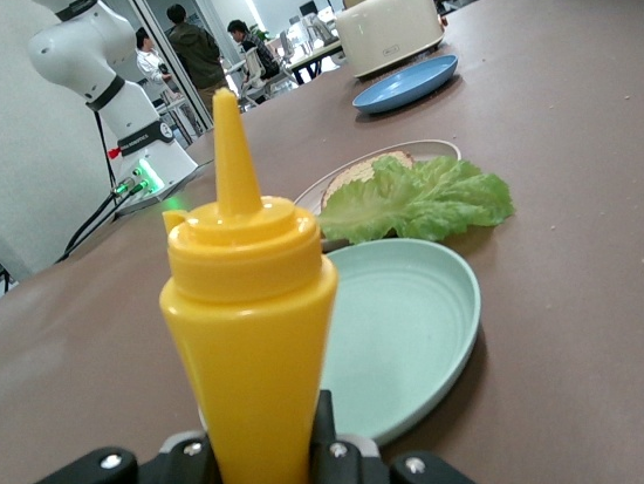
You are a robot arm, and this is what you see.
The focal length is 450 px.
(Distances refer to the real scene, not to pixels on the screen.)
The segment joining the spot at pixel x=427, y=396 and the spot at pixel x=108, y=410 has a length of 29.7 cm.
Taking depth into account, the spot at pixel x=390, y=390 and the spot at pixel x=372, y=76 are 101.2 cm apart.
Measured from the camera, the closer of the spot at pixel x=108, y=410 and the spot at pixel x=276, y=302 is the spot at pixel x=276, y=302.
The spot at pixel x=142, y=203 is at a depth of 102.6 cm.
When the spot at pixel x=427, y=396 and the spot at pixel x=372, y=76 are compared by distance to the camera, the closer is the spot at pixel x=427, y=396.
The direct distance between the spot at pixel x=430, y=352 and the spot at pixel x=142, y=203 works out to 90.2 cm.
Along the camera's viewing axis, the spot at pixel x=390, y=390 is 26.4 cm out.
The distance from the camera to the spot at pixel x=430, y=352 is 27.7 cm.
